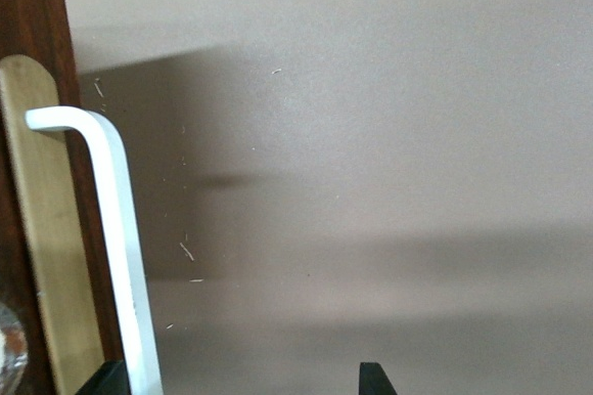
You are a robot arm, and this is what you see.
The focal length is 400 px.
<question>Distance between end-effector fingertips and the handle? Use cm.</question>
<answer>10.8 cm</answer>
